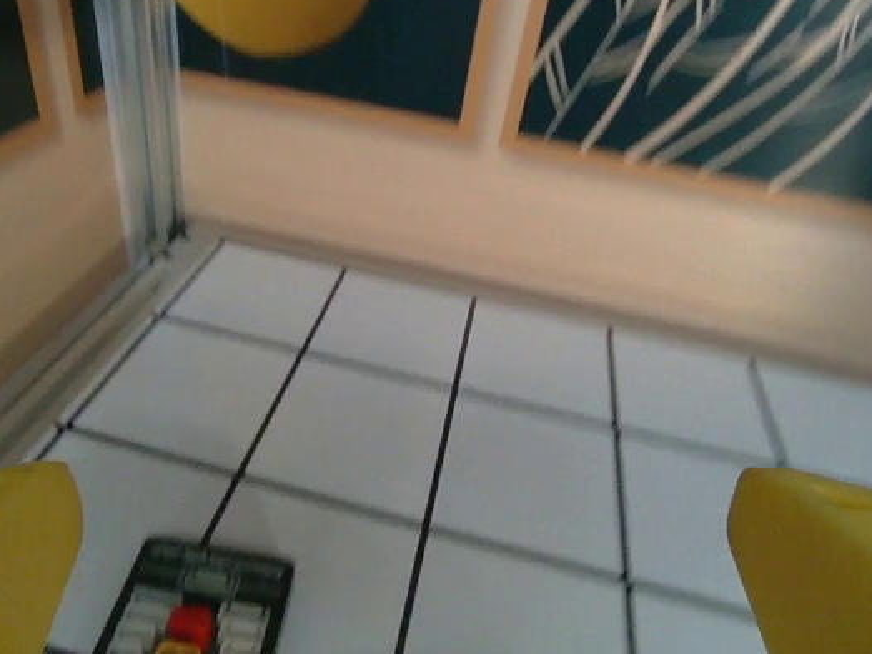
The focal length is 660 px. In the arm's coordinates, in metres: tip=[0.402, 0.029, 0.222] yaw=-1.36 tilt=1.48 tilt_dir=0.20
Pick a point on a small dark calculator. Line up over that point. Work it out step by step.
Small dark calculator: at (197, 608)
Where the gripper would land: below the image
Error right in the image: about -0.056 m
Error up in the image: about 0.086 m
Image right, in the arm's axes = (cos(yaw), sin(yaw)) = (cos(-1.36), sin(-1.36)) = (0.209, -0.978)
Image up, in the arm's axes = (-sin(yaw), cos(yaw)) = (0.978, 0.209)
Move = error right * image right + error up * image up = -0.056 * (0.209, -0.978) + 0.086 * (0.978, 0.209) = (0.072, 0.073) m
Target = tip + move = (0.402, 0.029) + (0.072, 0.073) = (0.474, 0.102) m
Length of the move = sqrt(0.072^2 + 0.073^2) = 0.103 m
Lined up to begin with (within 0.02 m)? 0.103 >= 0.02, so no
